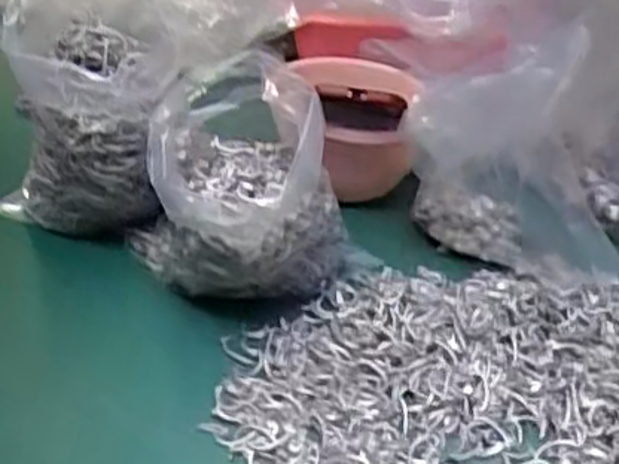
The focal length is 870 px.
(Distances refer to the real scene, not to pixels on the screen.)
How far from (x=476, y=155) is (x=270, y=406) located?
1.020ft

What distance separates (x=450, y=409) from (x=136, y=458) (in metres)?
0.199

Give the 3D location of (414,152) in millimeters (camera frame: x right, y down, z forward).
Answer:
(81, -62, 672)

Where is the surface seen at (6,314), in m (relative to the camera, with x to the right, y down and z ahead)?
(-0.213, 0.058, 0.608)

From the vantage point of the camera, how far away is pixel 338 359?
0.583 metres

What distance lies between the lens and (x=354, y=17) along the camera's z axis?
86.7cm

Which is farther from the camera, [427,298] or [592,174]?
[592,174]

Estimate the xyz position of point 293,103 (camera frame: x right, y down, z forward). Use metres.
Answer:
(-0.011, -0.090, 0.606)

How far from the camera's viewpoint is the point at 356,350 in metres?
0.587

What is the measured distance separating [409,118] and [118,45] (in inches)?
8.65

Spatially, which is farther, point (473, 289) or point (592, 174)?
point (592, 174)

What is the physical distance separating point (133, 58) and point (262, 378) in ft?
0.806

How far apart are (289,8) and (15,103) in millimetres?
289

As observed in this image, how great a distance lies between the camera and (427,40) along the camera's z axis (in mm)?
826

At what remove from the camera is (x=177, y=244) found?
0.595 meters

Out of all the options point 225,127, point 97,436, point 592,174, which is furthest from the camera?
point 592,174

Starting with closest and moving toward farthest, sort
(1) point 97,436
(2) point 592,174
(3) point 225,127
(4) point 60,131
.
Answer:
(1) point 97,436 → (4) point 60,131 → (3) point 225,127 → (2) point 592,174

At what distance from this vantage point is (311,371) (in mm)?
574

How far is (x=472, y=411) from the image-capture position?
0.557 meters

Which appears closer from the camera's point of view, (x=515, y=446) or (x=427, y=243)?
(x=515, y=446)

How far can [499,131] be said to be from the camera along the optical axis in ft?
2.274

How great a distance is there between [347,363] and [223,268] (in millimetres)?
104

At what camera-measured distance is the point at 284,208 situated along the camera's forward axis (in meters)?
0.575
